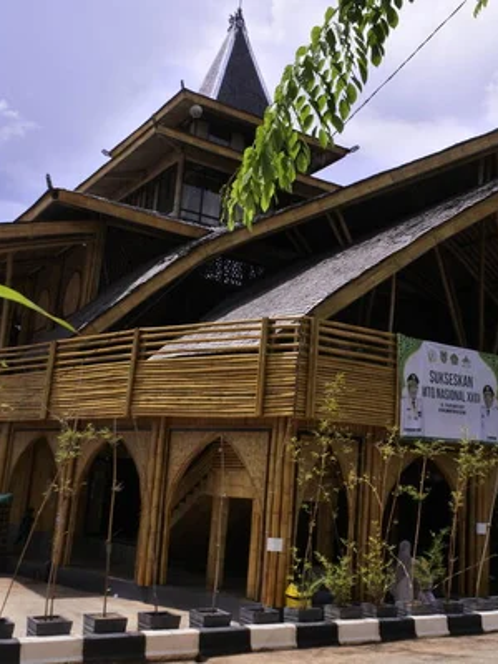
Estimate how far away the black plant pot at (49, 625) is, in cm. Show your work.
Edges: (26, 626), (72, 624)
True span ≈ 40.3 cm
Span in the image = √((72 - 26)² + (626 - 624)²) = 46 px
Focal length ≈ 800 px
Distance = focal length · true span / span in the image = 800 · 40.3 / 46 = 700.9 cm
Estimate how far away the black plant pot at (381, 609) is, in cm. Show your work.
Edges: (361, 610), (397, 610)
True span ≈ 40.1 cm
Span in the image = 397 - 361 = 36 px
Distance = focal length · true span / span in the image = 800 · 40.1 / 36 = 891.1 cm
